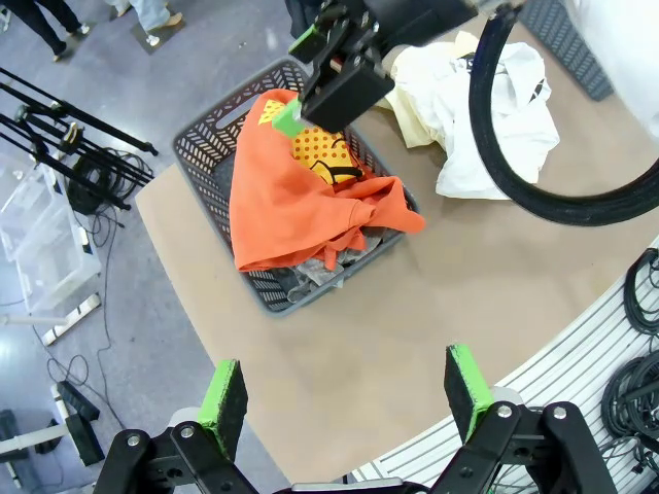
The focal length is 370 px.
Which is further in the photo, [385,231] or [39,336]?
[39,336]

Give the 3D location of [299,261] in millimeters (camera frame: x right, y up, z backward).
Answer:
(-33, -16, -431)

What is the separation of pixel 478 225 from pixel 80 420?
1921mm

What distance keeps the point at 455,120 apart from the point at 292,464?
56.8cm

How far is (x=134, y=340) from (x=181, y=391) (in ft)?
1.077

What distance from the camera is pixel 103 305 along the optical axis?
1560 mm

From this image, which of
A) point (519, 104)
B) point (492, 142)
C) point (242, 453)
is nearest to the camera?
point (492, 142)

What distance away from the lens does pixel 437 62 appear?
51.0 cm

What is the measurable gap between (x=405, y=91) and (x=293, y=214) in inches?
11.19

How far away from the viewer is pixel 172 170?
62.1 cm

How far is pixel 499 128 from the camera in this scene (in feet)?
1.505

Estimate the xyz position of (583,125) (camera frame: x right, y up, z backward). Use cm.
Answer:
(45.6, 21.8, -52.7)

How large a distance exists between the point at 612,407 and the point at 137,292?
1757mm

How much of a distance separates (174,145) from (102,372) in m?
1.535

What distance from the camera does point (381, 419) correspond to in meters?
0.509

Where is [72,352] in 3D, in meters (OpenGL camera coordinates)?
(-1.311, -0.540, -1.550)

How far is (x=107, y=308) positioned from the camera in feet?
5.096

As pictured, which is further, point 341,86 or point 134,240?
point 134,240

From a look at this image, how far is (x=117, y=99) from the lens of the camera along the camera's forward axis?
1758 millimetres

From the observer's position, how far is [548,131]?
44.9cm

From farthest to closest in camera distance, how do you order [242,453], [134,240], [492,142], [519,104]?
1. [134,240]
2. [242,453]
3. [519,104]
4. [492,142]

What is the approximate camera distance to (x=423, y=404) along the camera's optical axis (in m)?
0.504

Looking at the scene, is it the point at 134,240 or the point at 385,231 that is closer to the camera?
the point at 385,231
